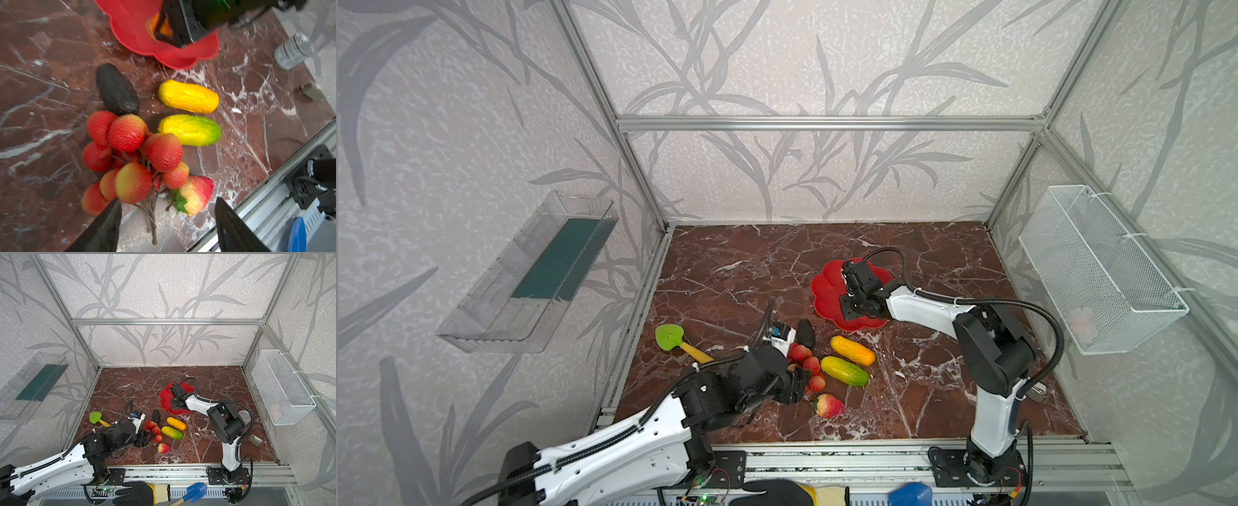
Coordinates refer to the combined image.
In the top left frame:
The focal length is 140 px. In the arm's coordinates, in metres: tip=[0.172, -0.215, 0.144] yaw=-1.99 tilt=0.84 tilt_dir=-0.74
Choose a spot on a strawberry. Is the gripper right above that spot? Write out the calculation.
Strawberry: at (197, 194)
Going straight down, the gripper lands at: (148, 196)
Offset right in the image ≈ 0.078 m
Offset up in the image ≈ -0.006 m
Image right, in the arm's axes = (cos(yaw), sin(yaw)) = (cos(-1.99), sin(-1.99)) = (-0.407, -0.913)
Image up, in the arm's axes = (-sin(yaw), cos(yaw)) = (0.913, -0.407)
Move = offset right × image right + offset up × image up = 0.078 × (-0.407, -0.913) + (-0.006) × (0.913, -0.407) = (-0.037, -0.069) m
Target = tip + move = (0.172, -0.215) + (-0.037, -0.069) = (0.135, -0.284) m
Length of the move = √((-0.037)² + (-0.069)²) = 0.078 m
Lined up (within 0.02 m)? 0.078 ≥ 0.02, so no
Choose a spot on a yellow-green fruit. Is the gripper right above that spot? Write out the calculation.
Yellow-green fruit: at (190, 130)
Going straight down, the gripper lands at: (148, 196)
Offset right in the image ≈ 0.072 m
Offset up in the image ≈ 0.081 m
Image right, in the arm's axes = (cos(yaw), sin(yaw)) = (cos(-1.99), sin(-1.99)) = (-0.407, -0.913)
Image up, in the arm's axes = (-sin(yaw), cos(yaw)) = (0.913, -0.407)
Move = offset right × image right + offset up × image up = 0.072 × (-0.407, -0.913) + 0.081 × (0.913, -0.407) = (0.045, -0.099) m
Target = tip + move = (0.172, -0.215) + (0.045, -0.099) = (0.217, -0.314) m
Length of the move = √(0.045² + (-0.099)²) = 0.109 m
Lined up (within 0.02 m)? 0.109 ≥ 0.02, so no
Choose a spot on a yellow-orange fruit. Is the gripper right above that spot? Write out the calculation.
Yellow-orange fruit: at (188, 96)
Going straight down, the gripper lands at: (148, 196)
Offset right in the image ≈ 0.078 m
Offset up in the image ≈ 0.144 m
Image right, in the arm's axes = (cos(yaw), sin(yaw)) = (cos(-1.99), sin(-1.99)) = (-0.407, -0.913)
Image up, in the arm's axes = (-sin(yaw), cos(yaw)) = (0.913, -0.407)
Move = offset right × image right + offset up × image up = 0.078 × (-0.407, -0.913) + 0.144 × (0.913, -0.407) = (0.100, -0.130) m
Target = tip + move = (0.172, -0.215) + (0.100, -0.130) = (0.272, -0.345) m
Length of the move = √(0.100² + (-0.130)²) = 0.164 m
Lined up (within 0.02 m)? 0.164 ≥ 0.02, so no
